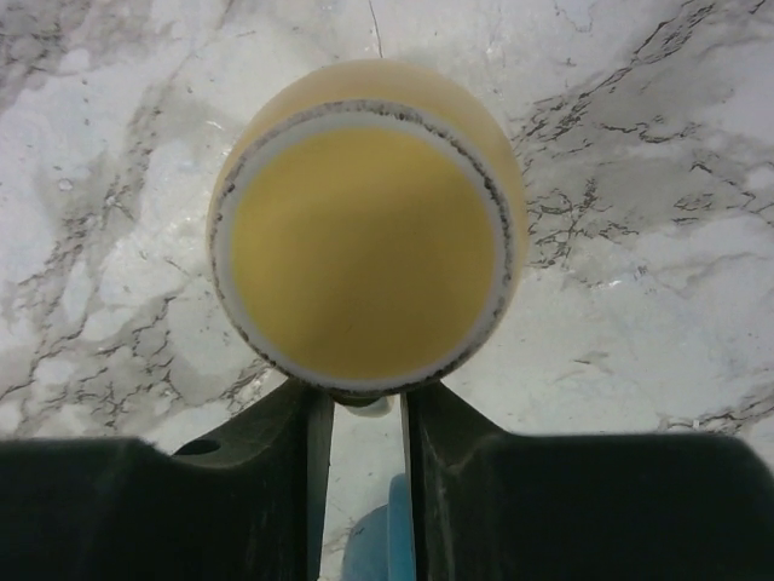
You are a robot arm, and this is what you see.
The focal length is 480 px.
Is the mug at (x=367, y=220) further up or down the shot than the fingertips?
Up.
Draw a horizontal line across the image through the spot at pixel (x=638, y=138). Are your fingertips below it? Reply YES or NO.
YES.
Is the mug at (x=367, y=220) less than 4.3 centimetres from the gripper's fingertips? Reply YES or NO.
NO.
